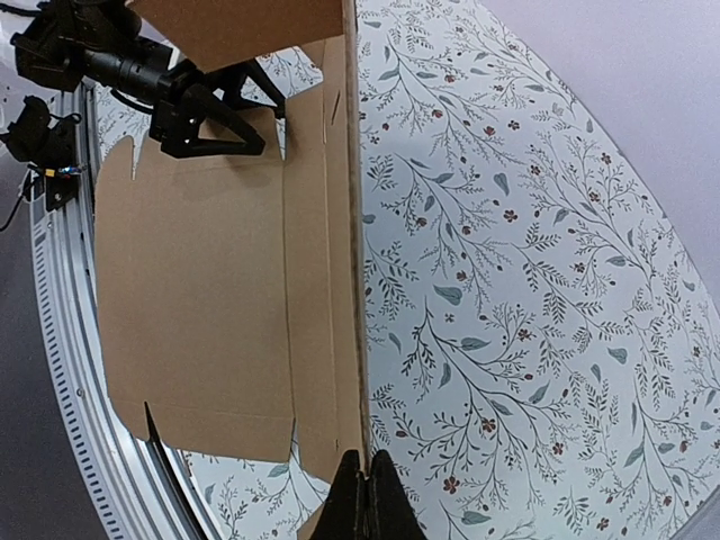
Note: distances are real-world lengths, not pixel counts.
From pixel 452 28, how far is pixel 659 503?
2.504 feet

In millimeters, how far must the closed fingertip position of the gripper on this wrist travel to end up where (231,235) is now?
297

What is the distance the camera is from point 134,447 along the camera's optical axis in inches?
14.75

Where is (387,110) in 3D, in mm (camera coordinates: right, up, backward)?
(35, 213, -490)

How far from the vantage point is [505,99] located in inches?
19.31

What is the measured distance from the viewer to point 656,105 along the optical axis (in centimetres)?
36.0

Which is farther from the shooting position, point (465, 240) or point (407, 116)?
point (407, 116)

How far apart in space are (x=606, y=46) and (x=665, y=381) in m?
0.446

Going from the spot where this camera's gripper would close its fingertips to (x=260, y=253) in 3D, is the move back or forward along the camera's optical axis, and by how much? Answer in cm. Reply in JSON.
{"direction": "forward", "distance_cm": 25.6}

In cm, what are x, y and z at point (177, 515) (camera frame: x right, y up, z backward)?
(-21.7, -29.1, -35.0)

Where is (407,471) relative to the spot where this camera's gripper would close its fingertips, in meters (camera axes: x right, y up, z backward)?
(0.047, -0.159, -0.266)

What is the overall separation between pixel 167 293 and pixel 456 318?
1.014 feet

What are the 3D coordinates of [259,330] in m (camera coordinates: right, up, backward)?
(-0.099, -0.060, -0.360)

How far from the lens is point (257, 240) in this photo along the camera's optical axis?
0.347 meters

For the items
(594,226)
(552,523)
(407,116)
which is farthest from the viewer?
(407,116)

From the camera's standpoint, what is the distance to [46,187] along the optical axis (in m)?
0.482

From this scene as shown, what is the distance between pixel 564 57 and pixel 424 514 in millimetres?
623

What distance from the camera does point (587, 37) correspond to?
0.405 meters

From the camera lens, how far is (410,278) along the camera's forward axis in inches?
16.58

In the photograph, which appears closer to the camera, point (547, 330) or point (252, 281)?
point (252, 281)

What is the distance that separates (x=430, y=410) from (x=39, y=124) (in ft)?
2.200

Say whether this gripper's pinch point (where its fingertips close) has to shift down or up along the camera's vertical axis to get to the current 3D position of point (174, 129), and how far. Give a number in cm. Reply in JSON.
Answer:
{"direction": "up", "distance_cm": 16.4}

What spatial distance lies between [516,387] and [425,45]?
0.506 meters

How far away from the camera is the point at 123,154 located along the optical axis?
0.364 metres

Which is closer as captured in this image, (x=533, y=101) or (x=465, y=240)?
(x=465, y=240)

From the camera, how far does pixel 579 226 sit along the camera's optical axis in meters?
0.429

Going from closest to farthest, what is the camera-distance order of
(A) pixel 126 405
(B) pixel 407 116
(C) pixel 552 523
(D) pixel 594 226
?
(C) pixel 552 523
(A) pixel 126 405
(D) pixel 594 226
(B) pixel 407 116
